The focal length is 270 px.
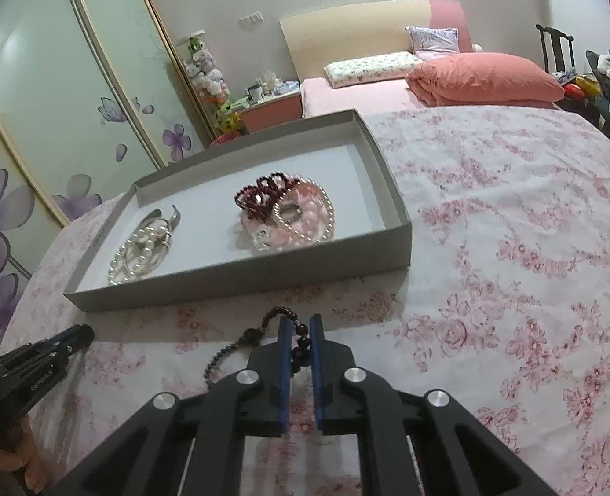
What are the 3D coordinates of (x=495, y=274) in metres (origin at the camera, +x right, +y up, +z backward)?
(0.116, -0.015, -0.134)

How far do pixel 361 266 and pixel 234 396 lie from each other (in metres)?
0.109

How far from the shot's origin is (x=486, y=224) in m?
0.161

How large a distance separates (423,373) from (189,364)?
0.138 metres

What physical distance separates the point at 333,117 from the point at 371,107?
1.056m

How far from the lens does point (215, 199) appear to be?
28.1 cm

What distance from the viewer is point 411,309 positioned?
13.8 cm

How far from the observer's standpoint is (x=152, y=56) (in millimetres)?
1355

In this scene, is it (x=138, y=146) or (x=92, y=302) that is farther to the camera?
(x=138, y=146)

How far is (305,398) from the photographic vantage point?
4.73 inches

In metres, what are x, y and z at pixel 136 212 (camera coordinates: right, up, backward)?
(-0.245, 0.053, -0.336)

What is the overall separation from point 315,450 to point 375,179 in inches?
7.81

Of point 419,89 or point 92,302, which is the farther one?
point 419,89

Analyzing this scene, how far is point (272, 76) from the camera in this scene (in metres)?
1.794

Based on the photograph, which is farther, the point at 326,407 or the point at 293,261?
the point at 293,261

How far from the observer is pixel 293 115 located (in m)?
1.777

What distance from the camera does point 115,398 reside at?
141 mm

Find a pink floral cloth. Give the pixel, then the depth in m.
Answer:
(521, 257), 0.134 m

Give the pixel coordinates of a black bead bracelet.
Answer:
(253,339)
